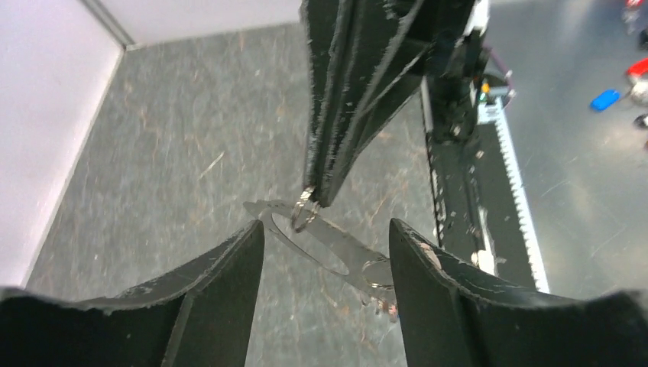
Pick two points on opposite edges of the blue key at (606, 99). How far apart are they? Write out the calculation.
Real size: about 5.0 cm
Opposite edges: (593, 109), (617, 91)
Apparent size = sqrt((617 - 593)^2 + (109 - 91)^2) = 30 px
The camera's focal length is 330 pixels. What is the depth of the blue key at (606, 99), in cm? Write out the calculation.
Depth = focal length * real size / apparent size = 330 * 5.0 / 30 = 55.0 cm
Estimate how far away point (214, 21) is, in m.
0.810
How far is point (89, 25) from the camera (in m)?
0.768
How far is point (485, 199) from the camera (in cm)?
49.1
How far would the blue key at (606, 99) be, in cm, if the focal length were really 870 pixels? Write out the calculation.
Depth = focal length * real size / apparent size = 870 * 5.0 / 30 = 145.0 cm
